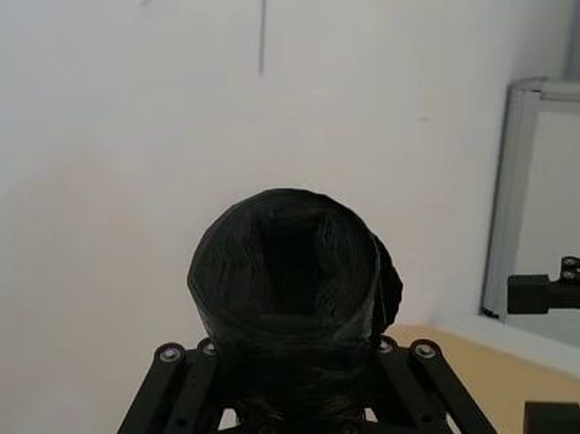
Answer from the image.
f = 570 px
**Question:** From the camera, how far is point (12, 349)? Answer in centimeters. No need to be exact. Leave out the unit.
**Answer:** 22

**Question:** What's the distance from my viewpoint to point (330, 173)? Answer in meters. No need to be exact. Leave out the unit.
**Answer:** 0.38

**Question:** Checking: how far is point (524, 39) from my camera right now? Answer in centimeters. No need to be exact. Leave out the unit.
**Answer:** 63

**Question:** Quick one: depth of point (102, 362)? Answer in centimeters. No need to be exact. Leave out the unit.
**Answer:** 26

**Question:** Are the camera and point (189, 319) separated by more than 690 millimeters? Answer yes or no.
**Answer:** no

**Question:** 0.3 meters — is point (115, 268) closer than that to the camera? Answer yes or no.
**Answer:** yes

